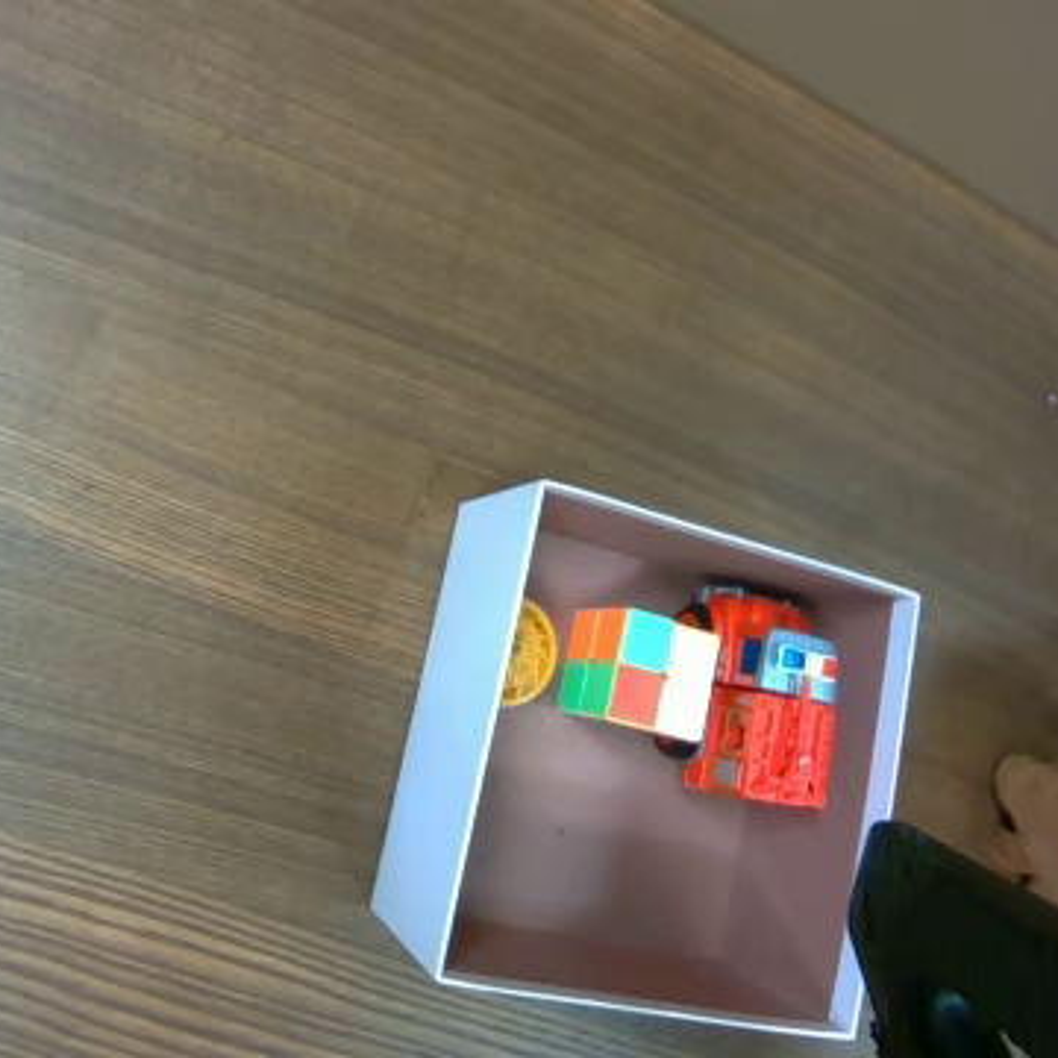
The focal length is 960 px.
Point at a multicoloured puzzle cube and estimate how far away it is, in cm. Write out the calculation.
Location: (645, 659)
Edges: (568, 653), (711, 687)
Size in the image = sqrt((711 - 568)^2 + (687 - 653)^2) = 147 px
Real size ≈ 6.6 cm
Distance from the camera = focal length * real size / size in the image = 960 * 6.6 / 147 = 43.1 cm
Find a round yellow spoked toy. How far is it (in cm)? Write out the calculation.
Location: (539, 648)
Edges: (525, 704), (543, 609)
Size in the image = sqrt((543 - 525)^2 + (704 - 609)^2) = 97 px
Real size ≈ 4.5 cm
Distance from the camera = focal length * real size / size in the image = 960 * 4.5 / 97 = 44.5 cm
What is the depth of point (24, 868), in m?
0.389
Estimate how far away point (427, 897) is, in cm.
36.2
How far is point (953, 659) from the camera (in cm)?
53.2
